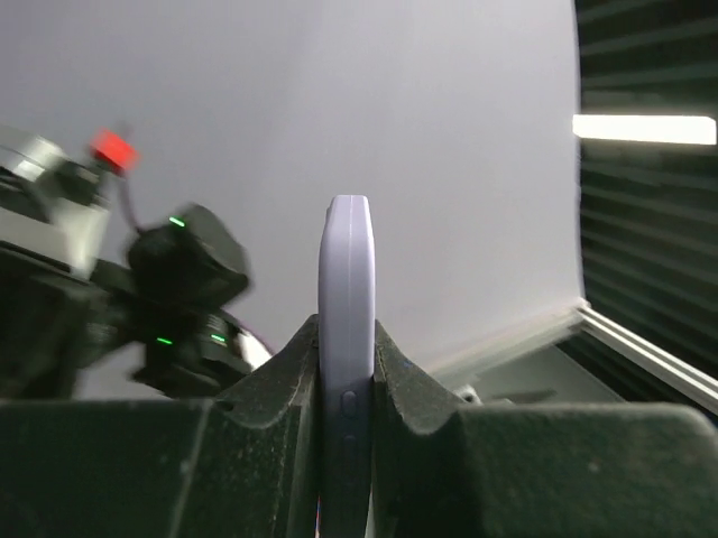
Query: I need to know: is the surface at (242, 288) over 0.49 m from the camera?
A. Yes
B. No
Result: B
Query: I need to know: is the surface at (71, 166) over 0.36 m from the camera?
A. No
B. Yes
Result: A
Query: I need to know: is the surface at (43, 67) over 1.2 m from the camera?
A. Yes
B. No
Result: B
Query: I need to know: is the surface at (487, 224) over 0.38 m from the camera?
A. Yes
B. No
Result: A
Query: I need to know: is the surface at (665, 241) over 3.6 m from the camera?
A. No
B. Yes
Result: A
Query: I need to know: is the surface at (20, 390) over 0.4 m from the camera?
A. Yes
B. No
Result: B
